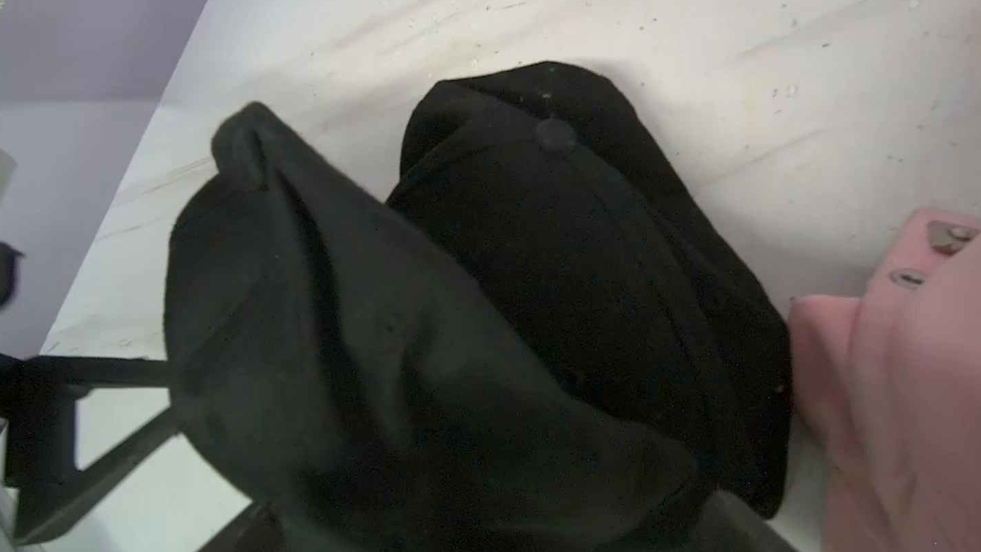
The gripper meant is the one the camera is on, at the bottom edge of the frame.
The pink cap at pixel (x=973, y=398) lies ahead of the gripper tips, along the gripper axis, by 0.6 inches.
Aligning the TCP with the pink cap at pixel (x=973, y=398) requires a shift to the right.
